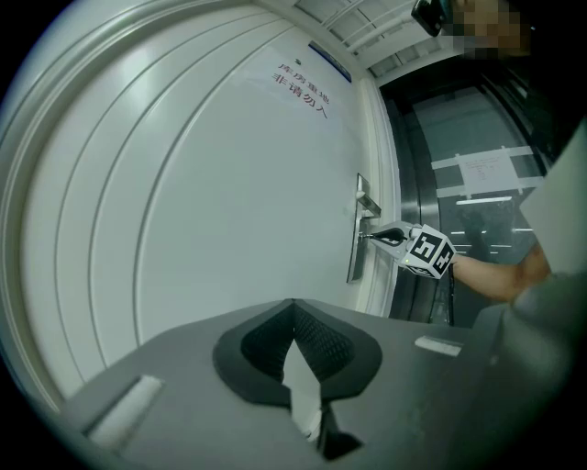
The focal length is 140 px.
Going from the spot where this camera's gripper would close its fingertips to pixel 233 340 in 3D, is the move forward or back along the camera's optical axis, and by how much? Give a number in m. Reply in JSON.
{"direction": "back", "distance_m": 0.057}

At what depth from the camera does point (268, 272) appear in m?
0.229

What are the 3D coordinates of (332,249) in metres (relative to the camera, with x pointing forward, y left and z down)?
(0.323, -0.089, 0.041)

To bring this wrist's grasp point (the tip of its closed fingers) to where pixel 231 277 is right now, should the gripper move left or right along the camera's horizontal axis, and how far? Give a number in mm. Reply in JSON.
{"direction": "left", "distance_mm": 105}

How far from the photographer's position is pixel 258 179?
221 mm

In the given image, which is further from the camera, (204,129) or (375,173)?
(375,173)

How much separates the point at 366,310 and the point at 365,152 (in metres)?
0.553

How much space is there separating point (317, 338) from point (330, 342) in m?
0.012

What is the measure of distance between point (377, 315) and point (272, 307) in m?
0.470

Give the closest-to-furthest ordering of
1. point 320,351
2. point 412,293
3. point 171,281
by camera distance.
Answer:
1. point 320,351
2. point 171,281
3. point 412,293

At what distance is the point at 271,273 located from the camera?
23.3 centimetres

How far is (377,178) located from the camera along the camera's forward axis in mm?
438

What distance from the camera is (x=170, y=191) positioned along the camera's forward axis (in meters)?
0.147

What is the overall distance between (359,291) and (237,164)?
0.456m

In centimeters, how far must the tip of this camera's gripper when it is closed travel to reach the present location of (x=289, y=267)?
14.5

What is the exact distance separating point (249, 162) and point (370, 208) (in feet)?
0.991

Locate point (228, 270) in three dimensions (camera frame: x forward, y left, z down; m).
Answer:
(0.193, 0.100, 0.058)

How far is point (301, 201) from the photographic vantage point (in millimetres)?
272

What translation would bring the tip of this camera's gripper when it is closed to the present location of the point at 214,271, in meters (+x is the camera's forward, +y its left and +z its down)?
(0.071, 0.126, 0.003)

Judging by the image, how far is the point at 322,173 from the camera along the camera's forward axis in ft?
1.012

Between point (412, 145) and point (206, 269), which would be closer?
point (206, 269)

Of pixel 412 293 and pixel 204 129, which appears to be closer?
pixel 204 129

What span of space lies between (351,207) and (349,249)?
12.0 centimetres

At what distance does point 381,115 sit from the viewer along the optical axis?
1.713 ft

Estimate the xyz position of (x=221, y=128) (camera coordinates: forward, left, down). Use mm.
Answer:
(182, 122, -172)

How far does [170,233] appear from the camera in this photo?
148 millimetres

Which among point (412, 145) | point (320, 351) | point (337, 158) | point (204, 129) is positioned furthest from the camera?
point (412, 145)
